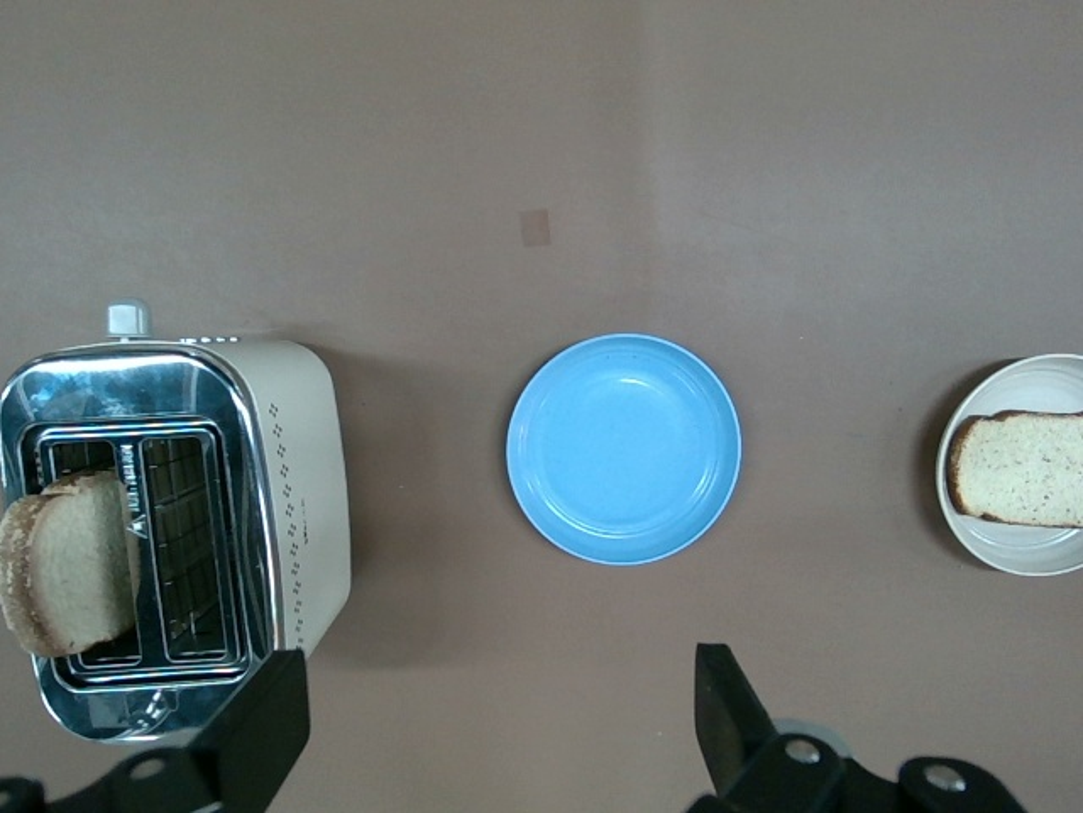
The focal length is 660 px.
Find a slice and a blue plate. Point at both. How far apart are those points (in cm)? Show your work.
Slice: at (1012, 461), depth ≈ 57.1 cm
Blue plate: at (621, 432), depth ≈ 56.7 cm
Offset in the image plane ≈ 34.6 cm
Depth offset = 57.1 - 56.7 = 0.4 cm
Straight-line distance = sqrt(offset in the image plane^2 + depth offset^2) = sqrt(34.6^2 + 0.4^2) = 34.6 cm
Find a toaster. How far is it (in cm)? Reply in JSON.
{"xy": [215, 427], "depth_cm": 38.3}
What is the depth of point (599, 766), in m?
0.614
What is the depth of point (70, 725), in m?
0.403
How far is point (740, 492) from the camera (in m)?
0.585
